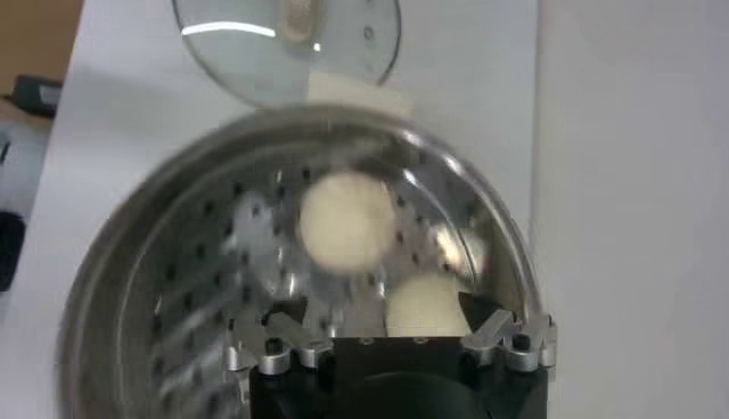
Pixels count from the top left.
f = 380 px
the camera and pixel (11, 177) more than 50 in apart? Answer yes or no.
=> no
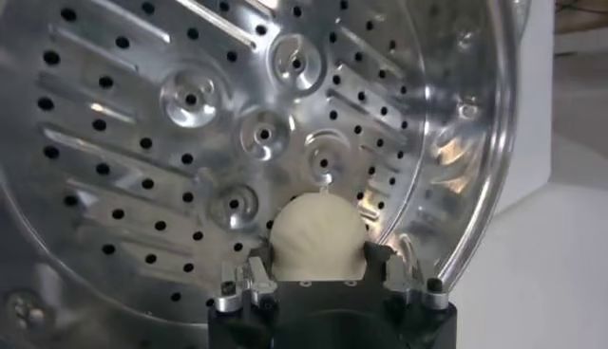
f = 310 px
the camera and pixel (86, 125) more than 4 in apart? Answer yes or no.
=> yes
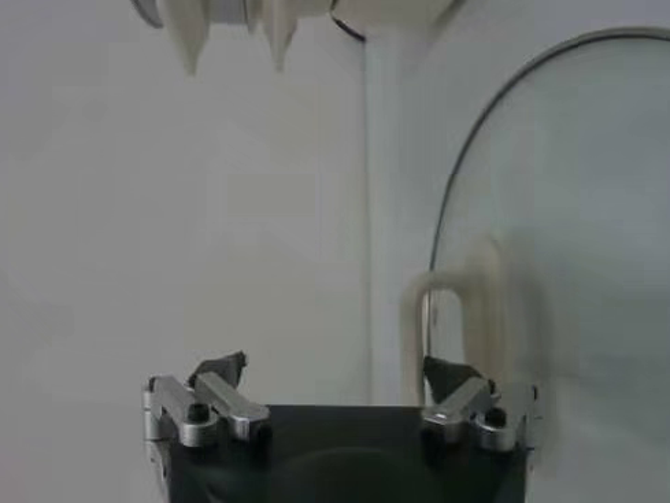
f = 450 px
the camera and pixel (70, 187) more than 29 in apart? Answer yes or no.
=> no
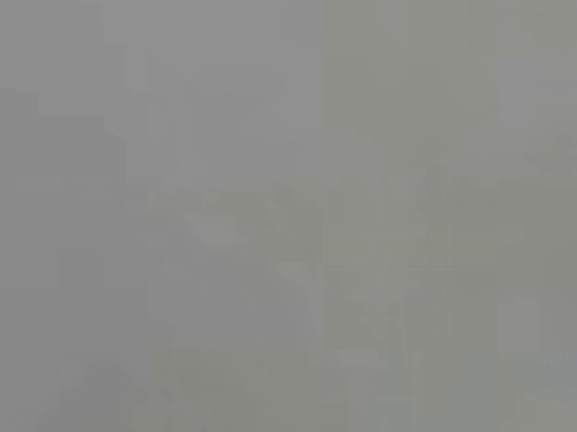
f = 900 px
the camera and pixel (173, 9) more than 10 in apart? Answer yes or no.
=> yes
